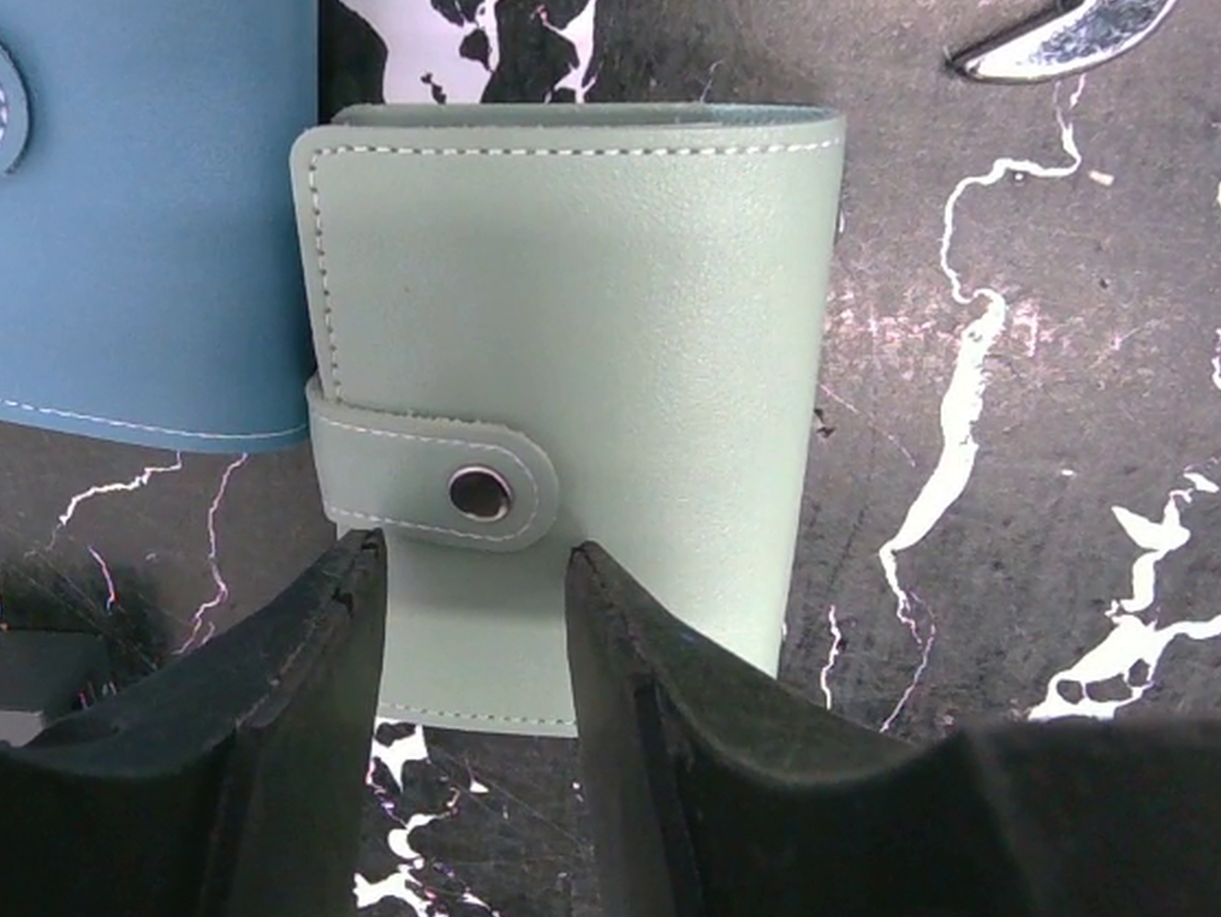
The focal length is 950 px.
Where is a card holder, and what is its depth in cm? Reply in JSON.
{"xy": [570, 254], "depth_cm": 12.5}
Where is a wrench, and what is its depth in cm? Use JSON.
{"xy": [1016, 53], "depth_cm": 12.6}
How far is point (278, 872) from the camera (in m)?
0.077
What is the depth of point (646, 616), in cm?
10.7
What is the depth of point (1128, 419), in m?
0.152
